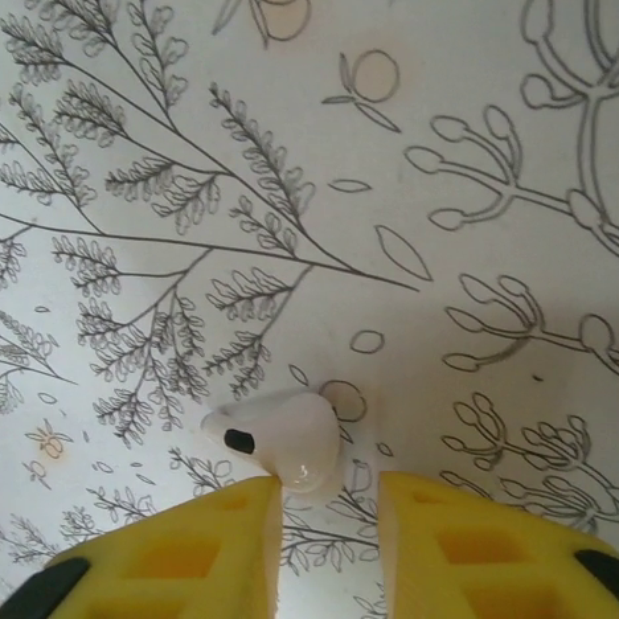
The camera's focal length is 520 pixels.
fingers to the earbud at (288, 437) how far 1.3 cm.
